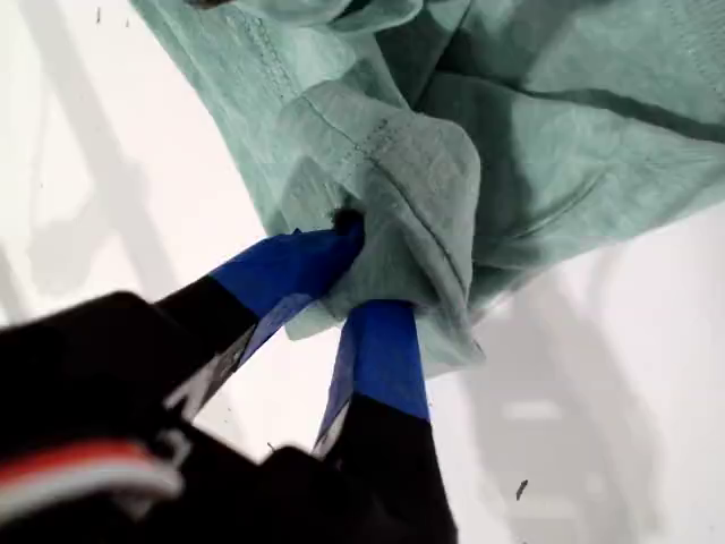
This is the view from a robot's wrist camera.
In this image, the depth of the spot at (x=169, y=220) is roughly 11.8 inches.
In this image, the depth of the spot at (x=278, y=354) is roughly 11.7 inches.
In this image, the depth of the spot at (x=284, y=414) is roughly 12.3 inches.
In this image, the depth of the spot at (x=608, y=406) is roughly 8.8 inches.
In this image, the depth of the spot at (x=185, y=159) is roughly 11.0 inches.
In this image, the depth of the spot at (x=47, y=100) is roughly 12.2 inches.
